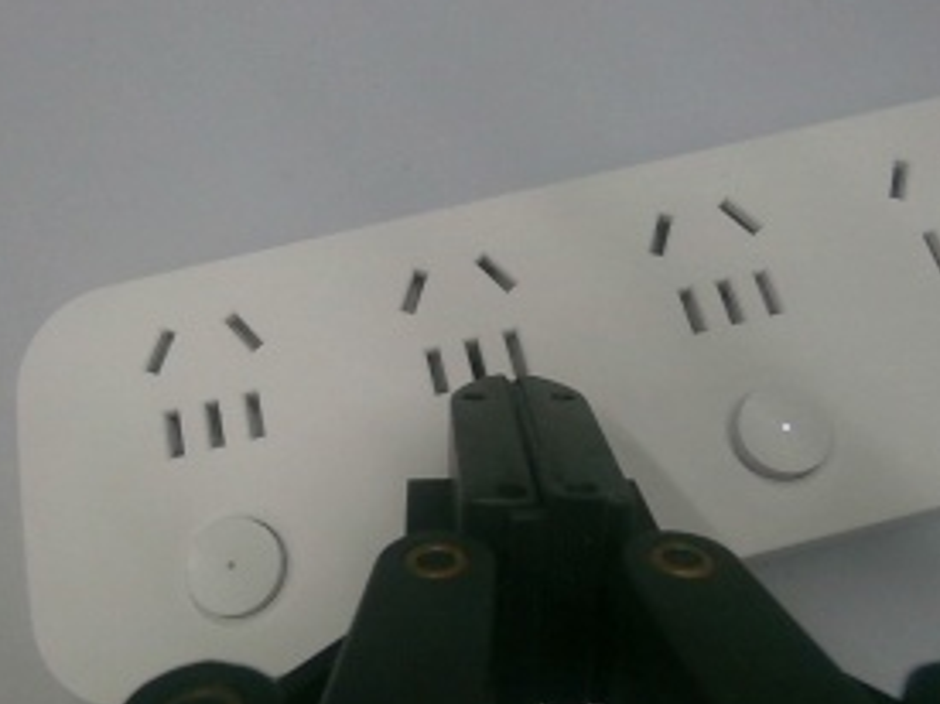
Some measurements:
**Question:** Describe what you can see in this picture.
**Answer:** A closed dark gripper is in front of a white power strip with several sockets and round buttons, set against a plain grey surface.

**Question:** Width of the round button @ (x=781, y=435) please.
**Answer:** 0.014 m

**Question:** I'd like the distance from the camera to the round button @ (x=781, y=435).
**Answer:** 0.109 m

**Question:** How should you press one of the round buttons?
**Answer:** Keep the gripper closed and push the button's centre gently and straight in, staying clear of the slots.

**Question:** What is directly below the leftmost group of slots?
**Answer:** A round button.

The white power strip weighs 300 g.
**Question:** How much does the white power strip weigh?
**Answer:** The white power strip weighs 300 g.

